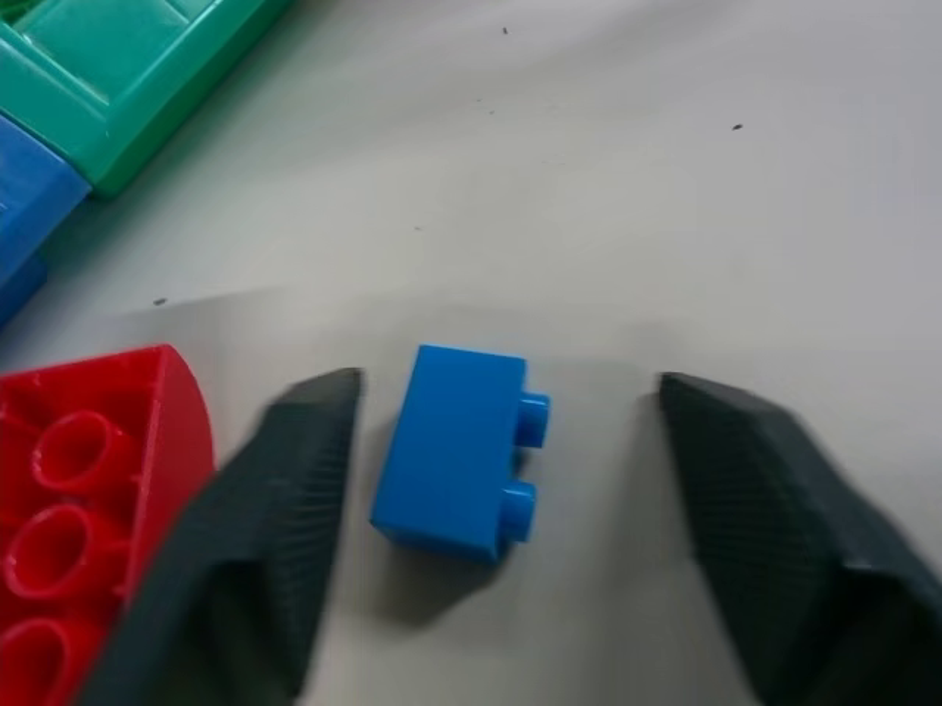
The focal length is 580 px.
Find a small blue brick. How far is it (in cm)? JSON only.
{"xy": [455, 452], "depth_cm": 9.7}
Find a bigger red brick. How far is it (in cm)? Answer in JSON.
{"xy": [81, 506], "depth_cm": 9.5}
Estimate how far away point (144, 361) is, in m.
0.11
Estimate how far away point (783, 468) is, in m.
0.07
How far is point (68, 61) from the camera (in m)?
0.14
